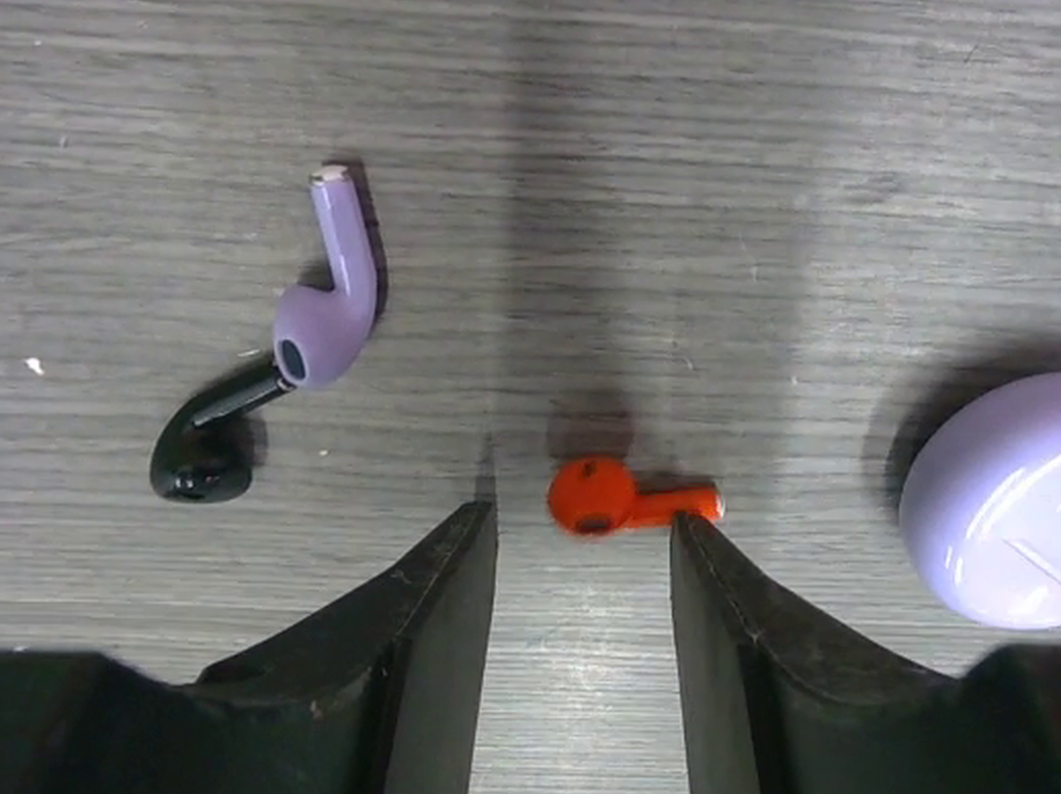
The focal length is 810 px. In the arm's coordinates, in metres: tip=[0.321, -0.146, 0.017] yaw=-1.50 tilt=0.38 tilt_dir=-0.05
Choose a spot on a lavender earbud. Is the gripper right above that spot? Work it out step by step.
Lavender earbud: at (324, 326)
Spot straight below the gripper: (578, 524)
Offset right in the image ≈ -0.038 m
Offset up in the image ≈ 0.043 m
Image right, in the arm's axes = (cos(yaw), sin(yaw)) = (cos(-1.50), sin(-1.50)) = (0.071, -0.997)
Image up, in the arm's axes = (-sin(yaw), cos(yaw)) = (0.997, 0.071)
Move = offset right × image right + offset up × image up = -0.038 × (0.071, -0.997) + 0.043 × (0.997, 0.071) = (0.040, 0.041) m
Target = tip + move = (0.321, -0.146) + (0.040, 0.041) = (0.361, -0.105) m
Distance to move = √(0.040² + 0.041²) = 0.057 m
Lined up (within 0.02 m)? 0.057 ≥ 0.02, so no
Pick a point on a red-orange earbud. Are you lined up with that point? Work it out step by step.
Red-orange earbud: at (597, 500)
Spot straight below the gripper: (578, 524)
Offset right in the image ≈ 0.004 m
Offset up in the image ≈ 0.009 m
Image right, in the arm's axes = (cos(yaw), sin(yaw)) = (cos(-1.50), sin(-1.50)) = (0.071, -0.997)
Image up, in the arm's axes = (-sin(yaw), cos(yaw)) = (0.997, 0.071)
Move = offset right × image right + offset up × image up = 0.004 × (0.071, -0.997) + 0.009 × (0.997, 0.071) = (0.009, -0.003) m
Target = tip + move = (0.321, -0.146) + (0.009, -0.003) = (0.330, -0.149) m
Distance to move = √(0.009² + (-0.003)²) = 0.009 m
Lined up (within 0.02 m)? 0.009 < 0.02, so yes
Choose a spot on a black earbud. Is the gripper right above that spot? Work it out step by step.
Black earbud: at (201, 461)
Spot straight below the gripper: (578, 524)
Offset right in the image ≈ -0.063 m
Offset up in the image ≈ 0.017 m
Image right, in the arm's axes = (cos(yaw), sin(yaw)) = (cos(-1.50), sin(-1.50)) = (0.071, -0.997)
Image up, in the arm's axes = (-sin(yaw), cos(yaw)) = (0.997, 0.071)
Move = offset right × image right + offset up × image up = -0.063 × (0.071, -0.997) + 0.017 × (0.997, 0.071) = (0.012, 0.064) m
Target = tip + move = (0.321, -0.146) + (0.012, 0.064) = (0.333, -0.082) m
Distance to move = √(0.012² + 0.064²) = 0.065 m
Lined up (within 0.02 m)? 0.065 ≥ 0.02, so no
